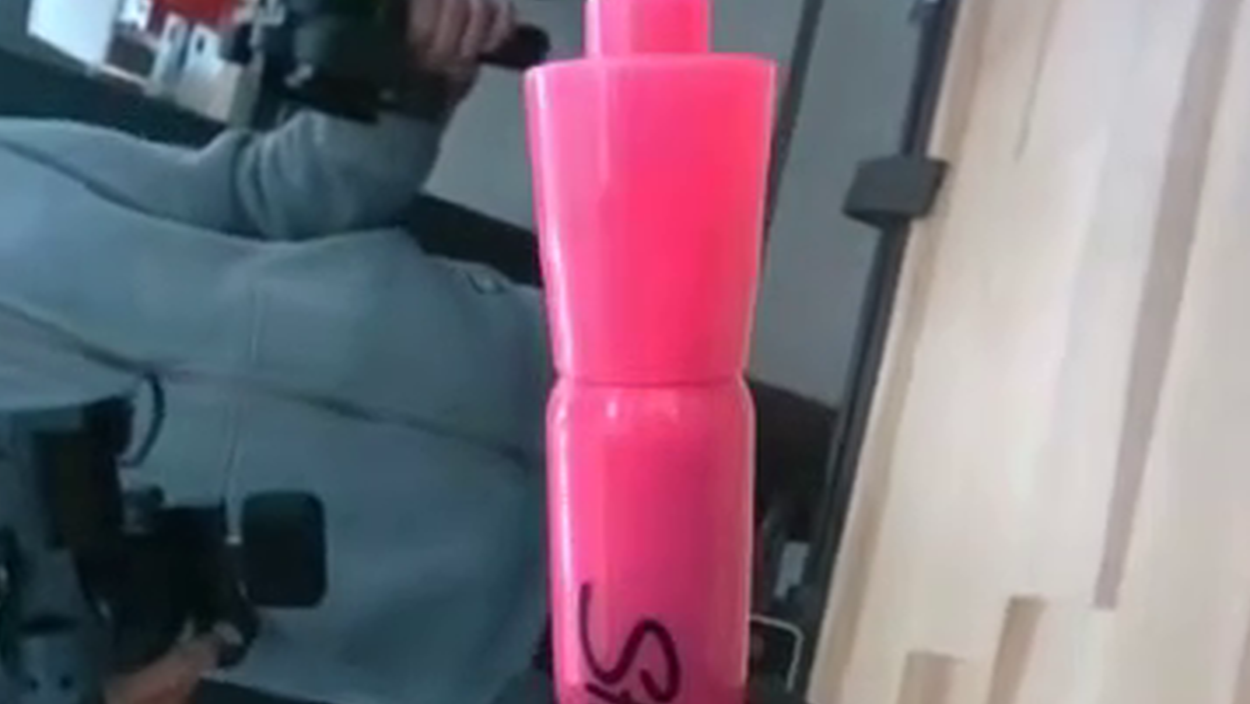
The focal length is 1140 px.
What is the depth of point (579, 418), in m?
0.089
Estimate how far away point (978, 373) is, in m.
0.437
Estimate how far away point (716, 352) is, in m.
0.088
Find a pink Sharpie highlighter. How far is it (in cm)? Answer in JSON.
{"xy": [653, 113], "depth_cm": 8.3}
